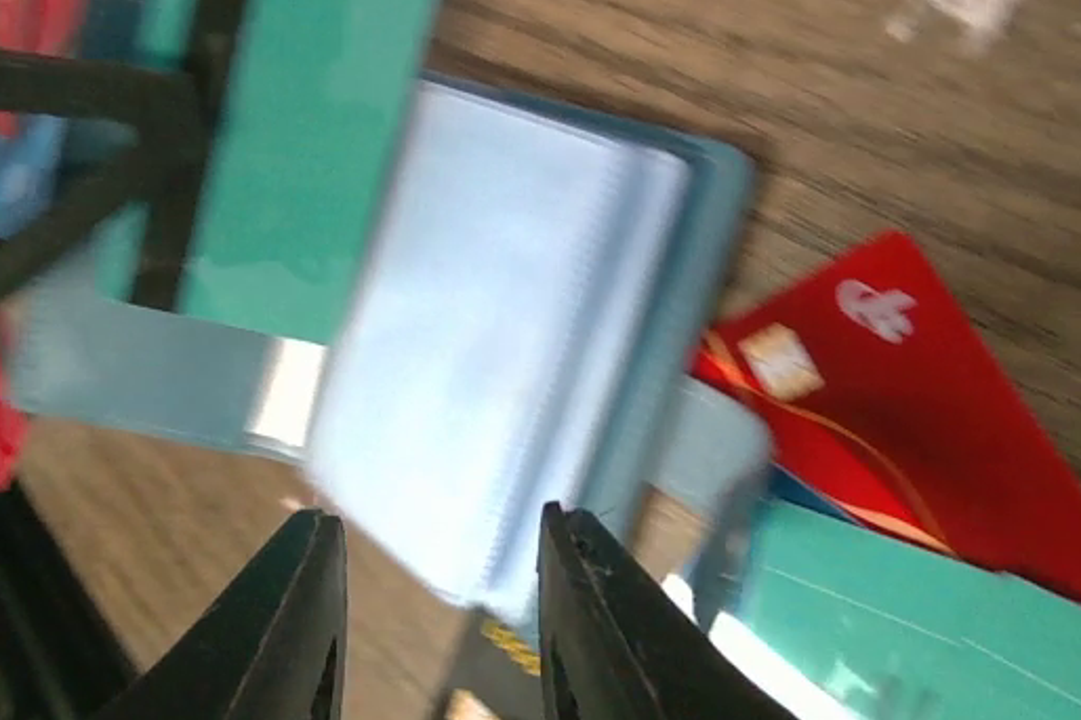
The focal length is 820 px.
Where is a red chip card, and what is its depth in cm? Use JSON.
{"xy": [890, 409], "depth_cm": 12.9}
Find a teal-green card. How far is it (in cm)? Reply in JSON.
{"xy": [297, 24], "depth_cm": 16.6}
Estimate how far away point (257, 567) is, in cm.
7.7
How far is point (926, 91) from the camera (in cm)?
12.9
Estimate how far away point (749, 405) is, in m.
0.14
